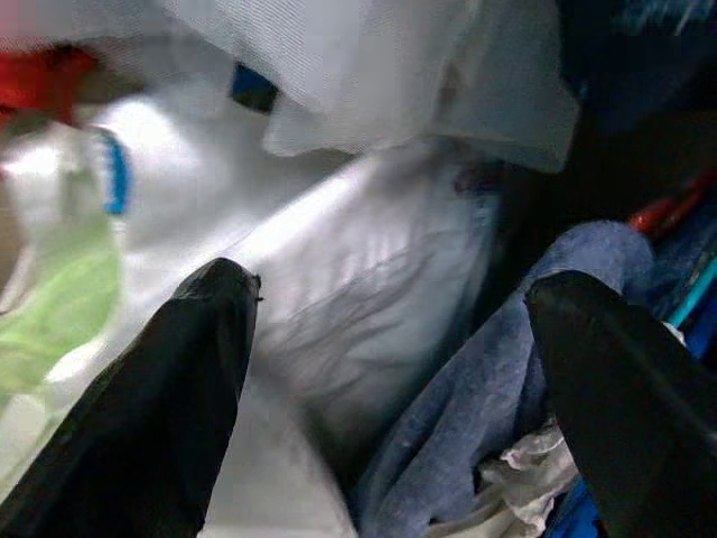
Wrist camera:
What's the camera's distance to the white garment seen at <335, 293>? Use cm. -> about 19.4cm
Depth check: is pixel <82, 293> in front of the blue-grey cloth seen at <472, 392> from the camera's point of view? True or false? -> false
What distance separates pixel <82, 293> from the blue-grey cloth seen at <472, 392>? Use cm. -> about 19.9cm
